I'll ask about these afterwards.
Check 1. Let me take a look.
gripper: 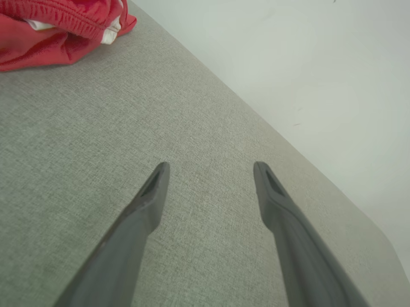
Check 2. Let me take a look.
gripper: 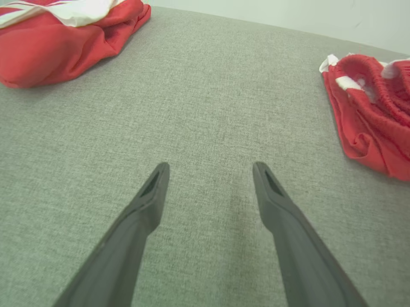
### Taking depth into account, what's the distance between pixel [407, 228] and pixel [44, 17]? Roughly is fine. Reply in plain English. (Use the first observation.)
About 115 cm apart.

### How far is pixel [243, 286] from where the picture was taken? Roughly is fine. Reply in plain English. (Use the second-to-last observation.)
18 cm from the camera.

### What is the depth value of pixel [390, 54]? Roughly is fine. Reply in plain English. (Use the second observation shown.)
Approximately 32 cm.

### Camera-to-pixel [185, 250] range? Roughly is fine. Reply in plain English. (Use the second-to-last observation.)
16 cm.

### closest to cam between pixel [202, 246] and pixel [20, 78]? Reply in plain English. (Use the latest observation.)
Pixel [202, 246], I think.

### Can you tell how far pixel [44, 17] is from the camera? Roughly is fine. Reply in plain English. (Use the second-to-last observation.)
Pixel [44, 17] sits about 14 cm away.

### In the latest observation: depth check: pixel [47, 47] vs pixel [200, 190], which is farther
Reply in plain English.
It would be pixel [47, 47].

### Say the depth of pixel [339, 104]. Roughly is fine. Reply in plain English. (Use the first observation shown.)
Maybe 58 cm.

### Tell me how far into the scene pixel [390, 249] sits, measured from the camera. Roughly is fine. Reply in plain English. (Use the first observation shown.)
Close to 50 cm.

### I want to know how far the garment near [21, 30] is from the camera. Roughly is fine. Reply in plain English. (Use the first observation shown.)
Estimated at 14 cm.

